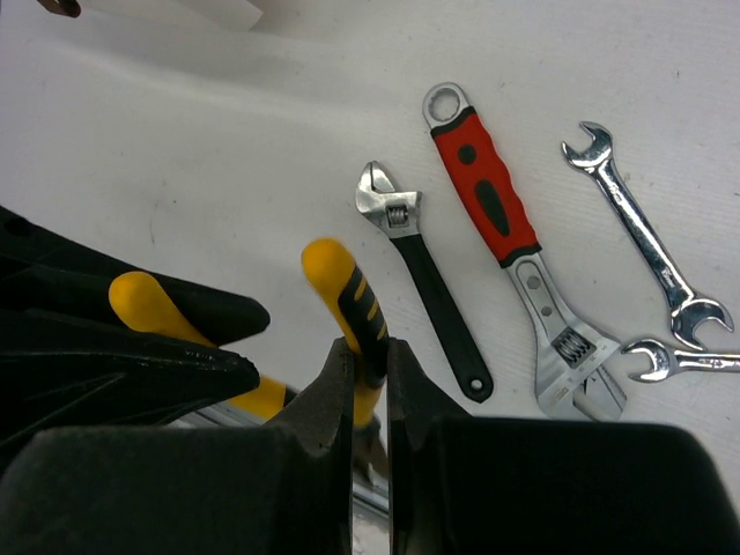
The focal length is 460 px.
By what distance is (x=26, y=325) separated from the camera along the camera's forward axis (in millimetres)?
121

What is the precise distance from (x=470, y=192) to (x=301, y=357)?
190 mm

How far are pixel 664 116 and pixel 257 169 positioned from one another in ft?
0.96

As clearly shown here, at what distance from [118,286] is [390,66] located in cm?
27.2

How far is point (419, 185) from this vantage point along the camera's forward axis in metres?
0.33

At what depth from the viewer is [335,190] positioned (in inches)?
13.96

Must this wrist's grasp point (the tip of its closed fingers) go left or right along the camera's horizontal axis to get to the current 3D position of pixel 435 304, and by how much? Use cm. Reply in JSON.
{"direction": "right", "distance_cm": 4.5}

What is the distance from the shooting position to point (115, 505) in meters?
0.03

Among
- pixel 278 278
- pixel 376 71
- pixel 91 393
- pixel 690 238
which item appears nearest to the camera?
pixel 91 393

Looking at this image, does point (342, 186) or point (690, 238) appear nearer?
point (690, 238)

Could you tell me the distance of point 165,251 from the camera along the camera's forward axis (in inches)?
16.68

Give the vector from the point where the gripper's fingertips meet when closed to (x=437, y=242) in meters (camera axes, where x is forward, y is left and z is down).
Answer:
(0.180, -0.047, -0.051)

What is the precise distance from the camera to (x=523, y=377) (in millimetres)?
314

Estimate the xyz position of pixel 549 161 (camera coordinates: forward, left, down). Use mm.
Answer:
(297, -114, -78)

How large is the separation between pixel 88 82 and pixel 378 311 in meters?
0.47

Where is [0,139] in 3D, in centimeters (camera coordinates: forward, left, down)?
(49.9, 41.6, -15.7)

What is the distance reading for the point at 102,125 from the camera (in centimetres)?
44.0

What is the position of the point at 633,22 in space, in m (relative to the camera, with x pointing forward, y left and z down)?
(0.273, -0.157, -0.157)

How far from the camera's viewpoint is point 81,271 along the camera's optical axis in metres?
0.14

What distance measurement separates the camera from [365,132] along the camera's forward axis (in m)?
0.34

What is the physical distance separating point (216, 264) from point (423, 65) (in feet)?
0.78

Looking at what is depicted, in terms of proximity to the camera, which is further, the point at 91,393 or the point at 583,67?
the point at 583,67

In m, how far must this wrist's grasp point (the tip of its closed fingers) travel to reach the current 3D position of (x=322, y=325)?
0.22

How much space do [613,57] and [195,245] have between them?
0.35 meters

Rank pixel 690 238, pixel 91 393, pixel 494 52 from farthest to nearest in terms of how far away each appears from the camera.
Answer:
pixel 494 52 > pixel 690 238 > pixel 91 393

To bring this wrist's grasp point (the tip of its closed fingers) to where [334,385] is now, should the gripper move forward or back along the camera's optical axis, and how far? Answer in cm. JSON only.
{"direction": "back", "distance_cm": 4.6}
